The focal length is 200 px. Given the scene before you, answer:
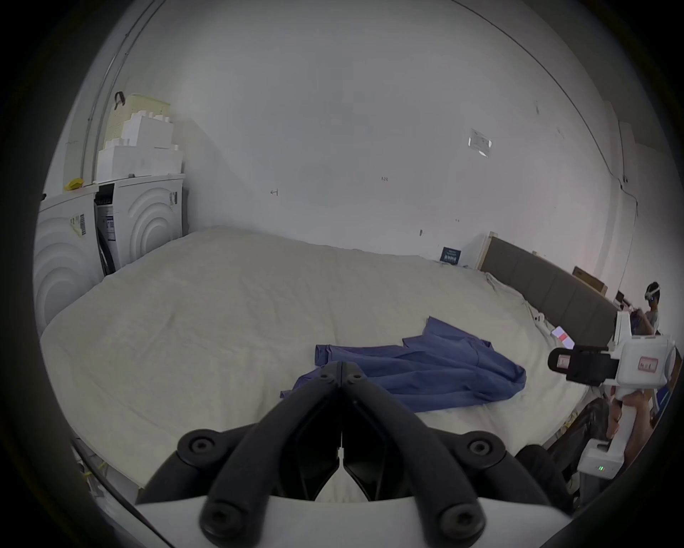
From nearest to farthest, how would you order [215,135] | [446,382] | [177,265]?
[446,382]
[177,265]
[215,135]

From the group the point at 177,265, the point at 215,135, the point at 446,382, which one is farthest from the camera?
the point at 215,135

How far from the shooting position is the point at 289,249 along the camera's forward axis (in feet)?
3.185

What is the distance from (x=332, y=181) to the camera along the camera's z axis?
1126 mm

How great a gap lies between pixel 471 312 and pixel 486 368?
0.363 m

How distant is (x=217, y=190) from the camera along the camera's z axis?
106.3cm

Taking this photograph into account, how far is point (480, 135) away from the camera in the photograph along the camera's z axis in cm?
101.9

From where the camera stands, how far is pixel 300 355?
1.306ft

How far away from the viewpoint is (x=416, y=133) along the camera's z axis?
102.8 centimetres

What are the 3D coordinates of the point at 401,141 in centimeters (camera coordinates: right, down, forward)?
(36.6, -83.0, 104.7)

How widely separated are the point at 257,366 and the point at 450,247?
1.461 meters

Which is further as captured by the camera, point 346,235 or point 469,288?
point 346,235

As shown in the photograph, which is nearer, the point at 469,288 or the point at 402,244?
the point at 469,288

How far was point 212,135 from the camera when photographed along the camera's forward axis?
2.981 ft

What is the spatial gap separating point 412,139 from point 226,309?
1.333m

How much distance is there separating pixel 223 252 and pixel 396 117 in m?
1.238

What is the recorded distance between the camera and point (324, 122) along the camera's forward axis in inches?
38.27

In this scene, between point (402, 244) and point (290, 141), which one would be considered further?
point (402, 244)

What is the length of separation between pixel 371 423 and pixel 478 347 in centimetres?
57.0

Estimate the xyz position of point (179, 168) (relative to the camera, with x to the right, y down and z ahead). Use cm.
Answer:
(-101.9, -66.6, 87.6)

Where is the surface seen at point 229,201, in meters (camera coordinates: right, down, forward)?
(-0.715, -0.464, 1.101)

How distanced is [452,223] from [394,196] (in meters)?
0.489

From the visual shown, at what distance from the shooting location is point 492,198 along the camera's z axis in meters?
1.225
